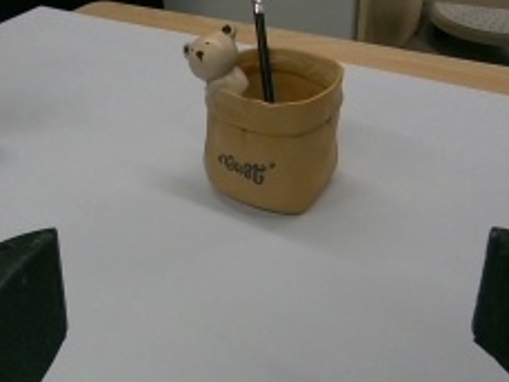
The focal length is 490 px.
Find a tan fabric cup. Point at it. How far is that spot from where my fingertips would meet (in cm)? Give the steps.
Where the fingertips would meet: at (264, 247), depth ≈ 11.2 cm
Tan fabric cup: at (270, 147), depth ≈ 26.4 cm
Ahead = object depth − fingertip depth = 26.4 − 11.2 = 15.2 cm
Right of the fingertips ≈ 1.5 cm
Down from the fingertips ≈ -4.6 cm
Distance = √(ahead² + right² + down²) = √(15.2² + 1.5² + (-4.6)²) = 16.0 cm
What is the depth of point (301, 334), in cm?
23.1
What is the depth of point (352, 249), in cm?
26.9
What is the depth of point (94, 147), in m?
0.38
